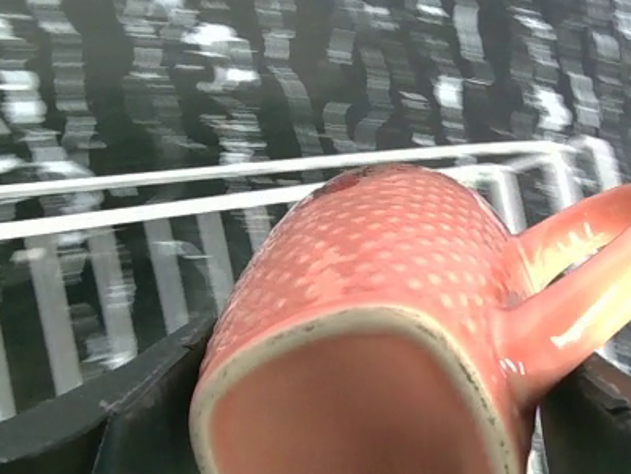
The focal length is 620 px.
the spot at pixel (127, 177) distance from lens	35.8 centimeters
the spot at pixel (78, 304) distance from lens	33.4 centimeters
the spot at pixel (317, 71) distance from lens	43.0 centimeters
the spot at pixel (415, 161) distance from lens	45.6 centimeters
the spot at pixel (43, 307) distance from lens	32.6 centimeters
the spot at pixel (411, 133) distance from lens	46.0 centimeters
